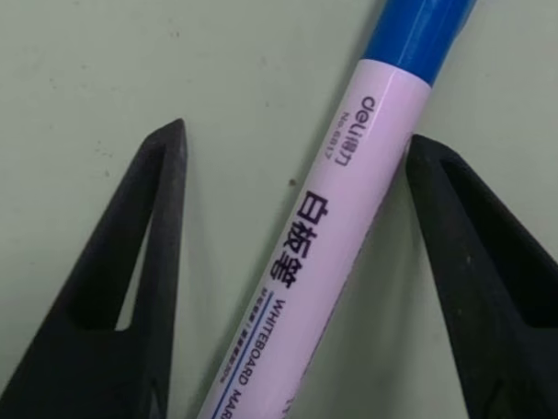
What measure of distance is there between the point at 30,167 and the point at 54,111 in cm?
1.3

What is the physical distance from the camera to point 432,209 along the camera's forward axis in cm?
11.6

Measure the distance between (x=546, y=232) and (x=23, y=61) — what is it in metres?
0.119

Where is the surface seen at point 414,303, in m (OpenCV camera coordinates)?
(0.029, 0.020, 0.133)

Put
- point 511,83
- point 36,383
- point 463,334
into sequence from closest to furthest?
point 36,383, point 463,334, point 511,83

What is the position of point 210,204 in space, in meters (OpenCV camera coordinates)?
(-0.015, -0.001, 0.127)

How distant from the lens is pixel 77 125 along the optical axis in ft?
0.404

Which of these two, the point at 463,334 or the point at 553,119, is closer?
the point at 463,334

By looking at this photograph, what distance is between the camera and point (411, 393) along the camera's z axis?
0.135m

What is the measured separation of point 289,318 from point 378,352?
2.8cm

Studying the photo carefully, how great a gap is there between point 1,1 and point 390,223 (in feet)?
0.312

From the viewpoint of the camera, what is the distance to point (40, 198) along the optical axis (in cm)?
12.4

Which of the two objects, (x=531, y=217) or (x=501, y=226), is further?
(x=531, y=217)

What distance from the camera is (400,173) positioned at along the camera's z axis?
12.8cm

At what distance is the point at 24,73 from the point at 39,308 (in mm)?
50

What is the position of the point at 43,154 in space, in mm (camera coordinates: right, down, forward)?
(-50, -12, 123)

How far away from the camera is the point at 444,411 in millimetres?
136

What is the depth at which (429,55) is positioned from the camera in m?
0.112

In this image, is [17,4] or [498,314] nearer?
[498,314]

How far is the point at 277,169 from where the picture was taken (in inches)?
5.00

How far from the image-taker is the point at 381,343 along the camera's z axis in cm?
13.3

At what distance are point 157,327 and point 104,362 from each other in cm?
1.2

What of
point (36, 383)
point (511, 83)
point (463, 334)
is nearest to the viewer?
point (36, 383)
